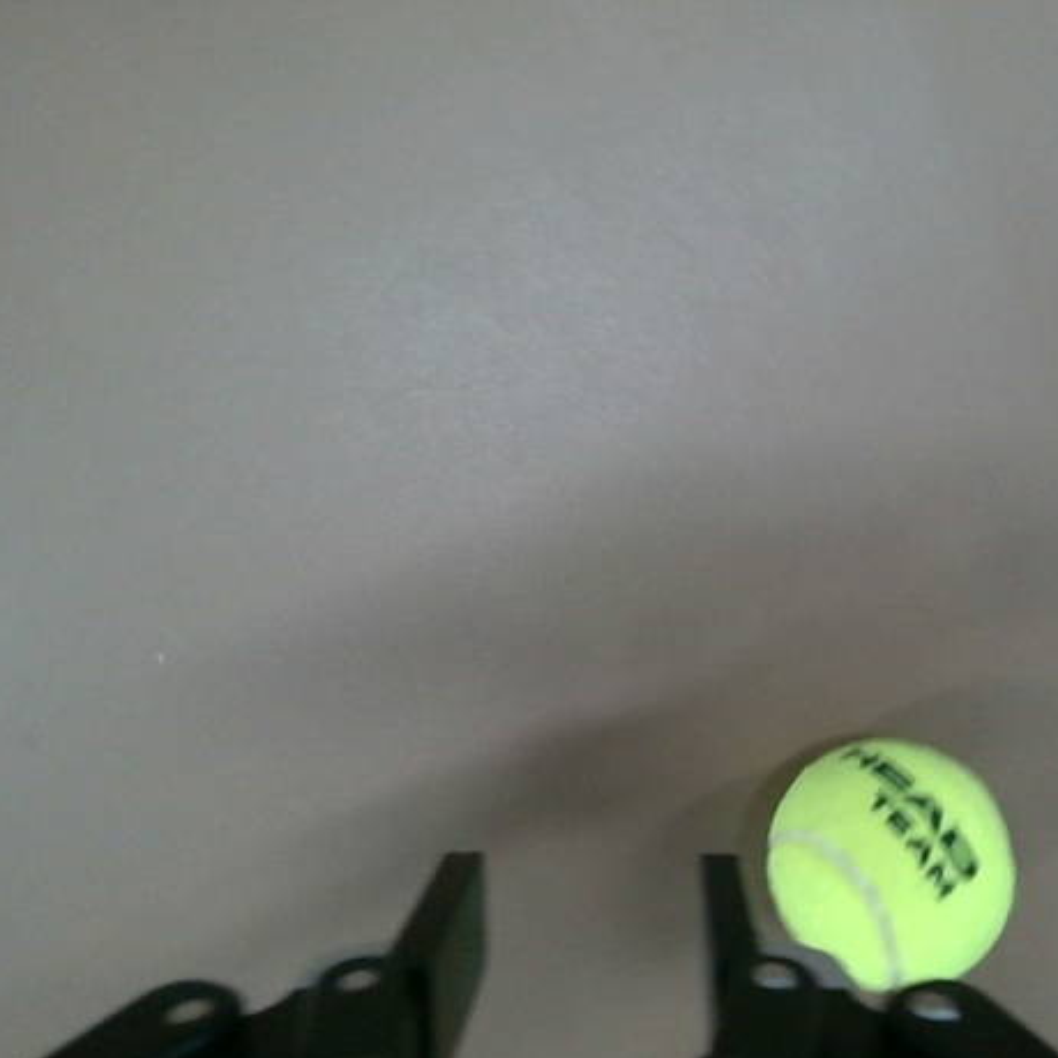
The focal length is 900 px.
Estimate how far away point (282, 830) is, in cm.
26.7
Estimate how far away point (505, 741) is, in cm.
26.8
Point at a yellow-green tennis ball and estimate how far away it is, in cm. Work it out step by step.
Pixel: (893, 874)
Endpoints: (791, 788), (996, 938)
Span in the image = √((996 − 791)² + (938 − 788)²) = 254 px
Actual span ≈ 6.3 cm
Distance = focal length × actual span ÷ span in the image = 900 × 6.3 ÷ 254 = 22.3 cm
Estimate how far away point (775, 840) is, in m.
0.246
